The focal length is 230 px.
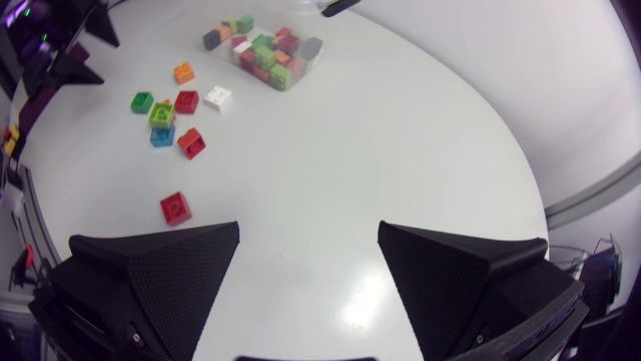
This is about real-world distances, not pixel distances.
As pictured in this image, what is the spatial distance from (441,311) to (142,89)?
488 millimetres

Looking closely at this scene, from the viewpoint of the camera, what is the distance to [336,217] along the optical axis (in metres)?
0.29

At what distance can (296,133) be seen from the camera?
332 mm

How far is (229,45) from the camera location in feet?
1.06

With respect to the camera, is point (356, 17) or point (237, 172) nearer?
point (237, 172)

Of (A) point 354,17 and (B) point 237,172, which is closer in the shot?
(B) point 237,172

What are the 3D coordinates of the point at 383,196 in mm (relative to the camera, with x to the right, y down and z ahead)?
(102, 39, 313)

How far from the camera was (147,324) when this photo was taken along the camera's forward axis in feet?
0.12

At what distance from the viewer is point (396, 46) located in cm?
48.9

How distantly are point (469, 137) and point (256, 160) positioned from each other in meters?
0.43

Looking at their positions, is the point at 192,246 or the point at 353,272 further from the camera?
the point at 353,272

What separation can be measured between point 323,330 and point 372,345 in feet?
0.24

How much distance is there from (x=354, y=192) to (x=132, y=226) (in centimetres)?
31.6

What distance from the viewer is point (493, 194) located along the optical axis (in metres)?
0.35

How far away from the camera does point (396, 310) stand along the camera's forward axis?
247 mm

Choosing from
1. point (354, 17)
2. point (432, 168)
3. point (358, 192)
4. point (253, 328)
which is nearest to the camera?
point (253, 328)

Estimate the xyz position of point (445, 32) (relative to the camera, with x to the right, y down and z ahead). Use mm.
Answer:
(353, -360, 447)

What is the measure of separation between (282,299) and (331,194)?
15.0 centimetres

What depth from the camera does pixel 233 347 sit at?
0.656ft

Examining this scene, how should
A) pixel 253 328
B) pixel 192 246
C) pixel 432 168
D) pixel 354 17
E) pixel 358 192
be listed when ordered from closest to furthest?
1. pixel 192 246
2. pixel 253 328
3. pixel 358 192
4. pixel 432 168
5. pixel 354 17

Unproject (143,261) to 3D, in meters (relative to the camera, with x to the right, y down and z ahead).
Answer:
(-0.041, 0.022, 0.041)

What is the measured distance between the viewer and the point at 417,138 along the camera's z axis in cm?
36.9

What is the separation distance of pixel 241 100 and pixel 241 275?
257 mm
